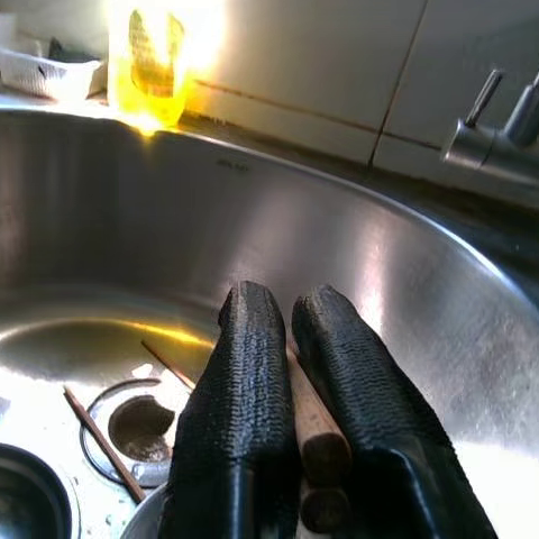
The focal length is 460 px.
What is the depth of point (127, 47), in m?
0.384
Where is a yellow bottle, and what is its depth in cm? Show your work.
Location: (148, 73)
Opposite edges: (109, 65), (188, 65)
Apparent size = 188 - 109 = 79 px
True size ~ 7.0 cm
Depth = focal length * true size / apparent size = 460 * 7.0 / 79 = 40.8 cm
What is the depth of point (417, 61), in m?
0.396
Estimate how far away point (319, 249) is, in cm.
41.7
